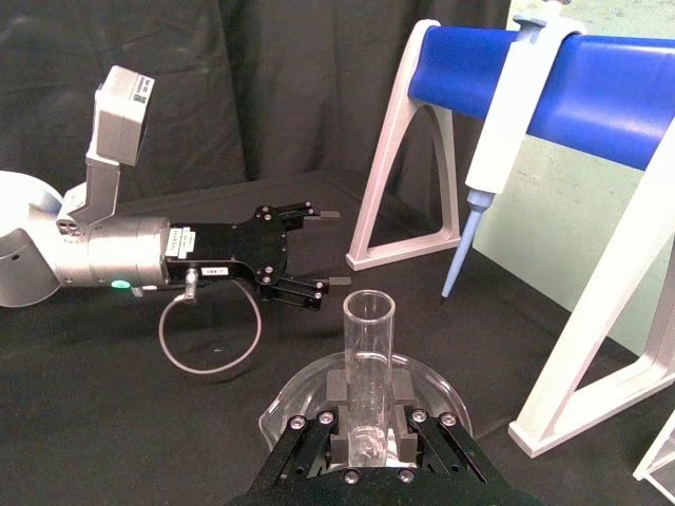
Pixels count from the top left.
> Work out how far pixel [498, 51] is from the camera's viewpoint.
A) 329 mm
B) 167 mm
A)
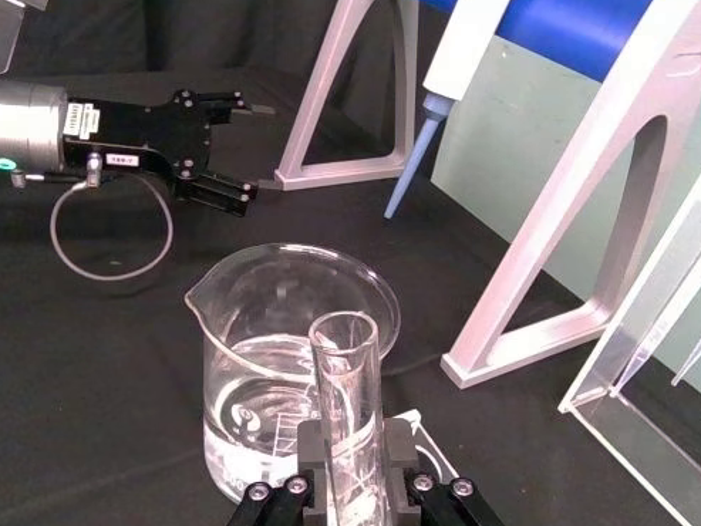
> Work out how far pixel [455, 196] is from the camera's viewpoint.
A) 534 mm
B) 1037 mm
B)
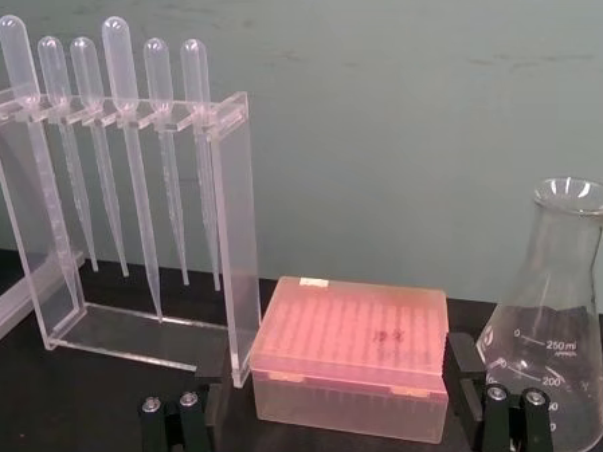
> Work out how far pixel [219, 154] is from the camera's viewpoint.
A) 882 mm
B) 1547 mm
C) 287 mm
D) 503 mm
C)
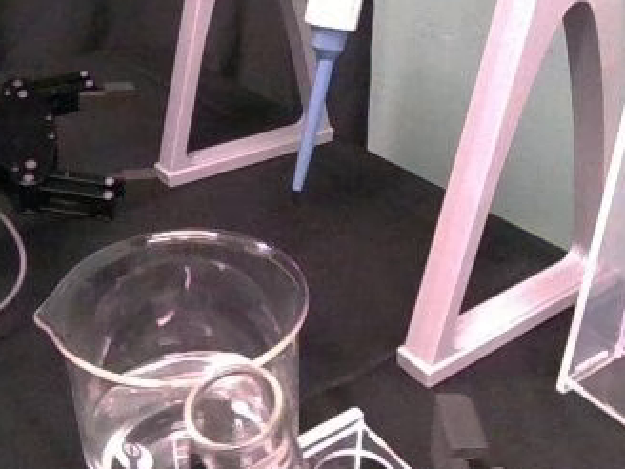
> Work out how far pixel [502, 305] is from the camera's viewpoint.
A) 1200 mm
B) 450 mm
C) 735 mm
B)
